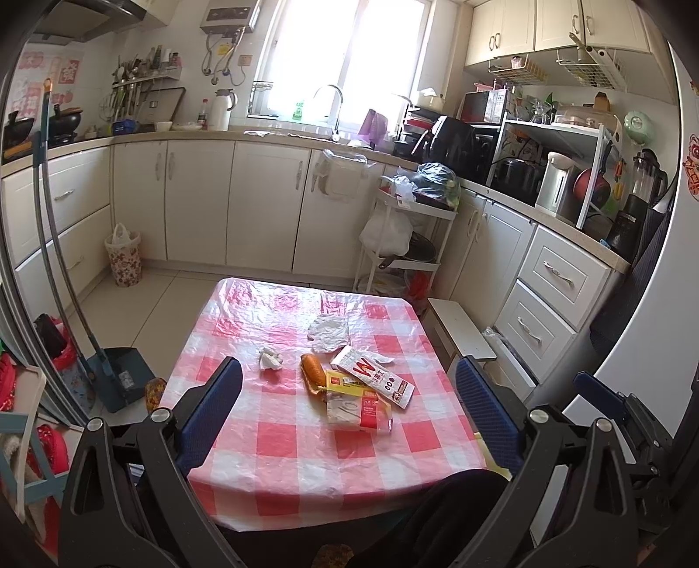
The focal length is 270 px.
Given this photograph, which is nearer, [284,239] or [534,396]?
[534,396]

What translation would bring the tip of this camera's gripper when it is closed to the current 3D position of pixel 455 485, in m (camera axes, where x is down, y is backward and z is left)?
(0.211, -0.109, -0.131)

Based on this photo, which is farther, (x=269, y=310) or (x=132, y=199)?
(x=132, y=199)

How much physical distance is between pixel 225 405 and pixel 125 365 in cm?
100.4

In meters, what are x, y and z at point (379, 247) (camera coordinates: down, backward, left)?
(-0.157, -1.158, -0.139)

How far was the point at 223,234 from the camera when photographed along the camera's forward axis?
1268 millimetres

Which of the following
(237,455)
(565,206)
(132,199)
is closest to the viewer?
(237,455)

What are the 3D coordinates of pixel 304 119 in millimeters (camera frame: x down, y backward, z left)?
(-1082, -1522, 281)

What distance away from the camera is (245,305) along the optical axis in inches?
21.92

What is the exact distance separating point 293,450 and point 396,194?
978 mm

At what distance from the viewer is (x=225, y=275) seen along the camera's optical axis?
1380mm

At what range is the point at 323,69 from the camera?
1.39 metres

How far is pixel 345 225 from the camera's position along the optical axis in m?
1.33

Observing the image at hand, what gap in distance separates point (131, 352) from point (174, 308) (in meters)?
0.35

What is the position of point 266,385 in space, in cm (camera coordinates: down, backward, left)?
(16.2, -39.4, 12.8)

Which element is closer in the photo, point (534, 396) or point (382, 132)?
point (534, 396)

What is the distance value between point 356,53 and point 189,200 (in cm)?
146.8

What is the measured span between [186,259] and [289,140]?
83.5 cm

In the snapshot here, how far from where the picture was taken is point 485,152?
1.21 metres

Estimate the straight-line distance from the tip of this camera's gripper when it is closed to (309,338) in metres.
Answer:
0.40

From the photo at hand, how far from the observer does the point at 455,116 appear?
1518 mm

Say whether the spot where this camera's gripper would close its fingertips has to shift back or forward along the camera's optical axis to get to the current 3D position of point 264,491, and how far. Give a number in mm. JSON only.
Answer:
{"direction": "forward", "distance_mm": 107}

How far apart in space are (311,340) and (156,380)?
20.30 inches

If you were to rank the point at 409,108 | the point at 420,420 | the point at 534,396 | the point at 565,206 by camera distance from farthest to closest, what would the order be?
the point at 409,108 > the point at 565,206 > the point at 534,396 > the point at 420,420

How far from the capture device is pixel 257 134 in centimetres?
105.0

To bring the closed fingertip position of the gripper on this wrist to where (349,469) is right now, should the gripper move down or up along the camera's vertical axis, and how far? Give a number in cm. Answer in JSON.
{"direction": "down", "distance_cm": 20.9}

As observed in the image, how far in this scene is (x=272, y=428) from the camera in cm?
32.7
